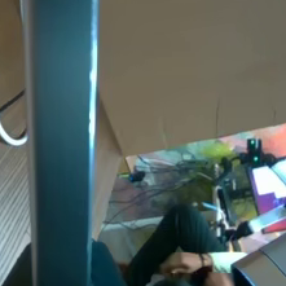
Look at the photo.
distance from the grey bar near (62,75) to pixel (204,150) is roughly two hundred fifty-seven centimetres
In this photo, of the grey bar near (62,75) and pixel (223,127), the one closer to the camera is the grey bar near (62,75).
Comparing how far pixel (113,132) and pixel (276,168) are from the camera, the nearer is pixel (113,132).
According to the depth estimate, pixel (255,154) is two hundred sixty centimetres from the camera.
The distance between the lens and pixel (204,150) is two hundred fifty-nine centimetres.
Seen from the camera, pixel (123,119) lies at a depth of ninety-five centimetres.
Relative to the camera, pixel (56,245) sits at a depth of six centimetres.
